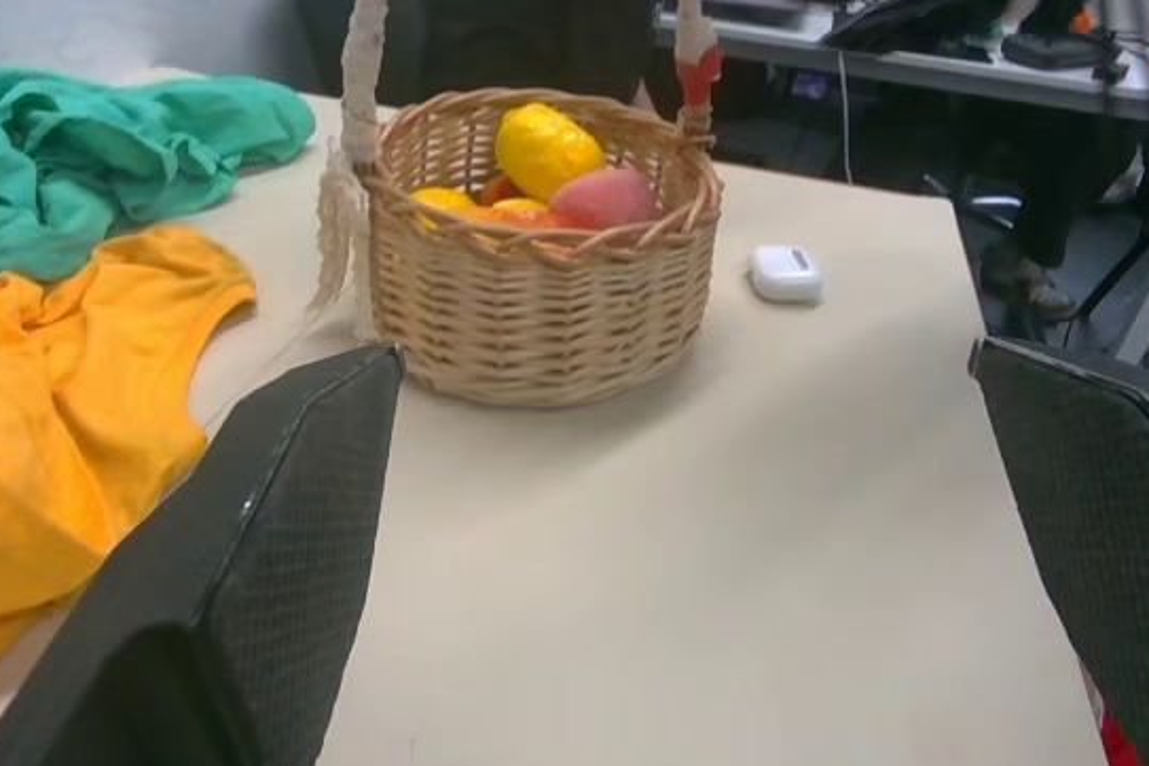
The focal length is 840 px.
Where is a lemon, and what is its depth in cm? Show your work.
Location: (544, 151)
Edge pixels: (514, 181), (575, 120)
Size in pixels = sqrt((575 - 514)^2 + (181 - 120)^2) = 86 px
True size: about 5.2 cm
Depth = focal length * true size / size in pixels = 840 * 5.2 / 86 = 50.8 cm
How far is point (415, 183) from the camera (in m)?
0.507
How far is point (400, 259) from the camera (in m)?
0.395
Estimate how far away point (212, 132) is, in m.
0.644
